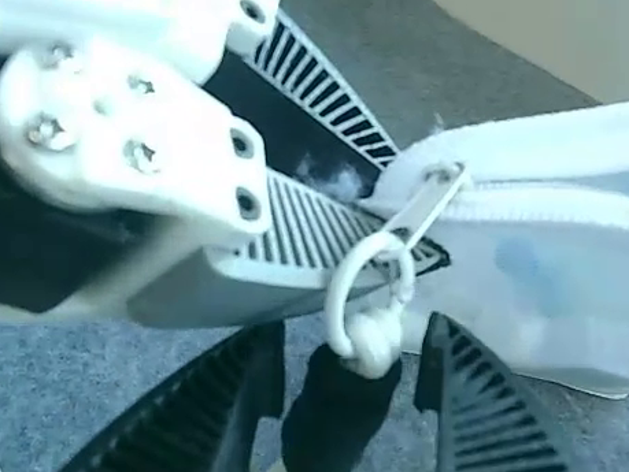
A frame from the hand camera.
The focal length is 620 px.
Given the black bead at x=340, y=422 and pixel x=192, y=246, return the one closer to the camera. Pixel x=192, y=246 sits closer.
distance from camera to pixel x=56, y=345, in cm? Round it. It's 29 centimeters away.
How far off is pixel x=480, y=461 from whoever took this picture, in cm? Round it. Estimated at 8 centimeters.
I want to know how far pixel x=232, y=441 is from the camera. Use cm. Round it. About 10 centimeters.
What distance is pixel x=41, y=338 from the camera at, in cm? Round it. About 29 centimeters from the camera.
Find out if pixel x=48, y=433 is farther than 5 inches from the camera Yes
